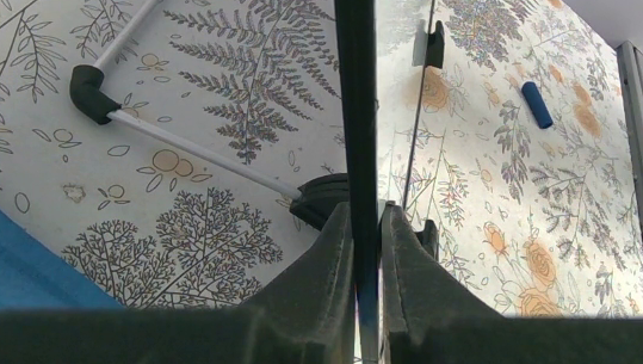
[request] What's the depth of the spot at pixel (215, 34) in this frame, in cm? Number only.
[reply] 26.9
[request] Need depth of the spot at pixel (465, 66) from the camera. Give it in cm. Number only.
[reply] 39.4
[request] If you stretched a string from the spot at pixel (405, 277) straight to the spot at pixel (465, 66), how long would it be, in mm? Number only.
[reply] 338
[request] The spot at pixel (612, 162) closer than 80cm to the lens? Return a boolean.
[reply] true
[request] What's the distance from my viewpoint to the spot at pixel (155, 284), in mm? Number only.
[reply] 192
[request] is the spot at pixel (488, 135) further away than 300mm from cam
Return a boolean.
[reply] true
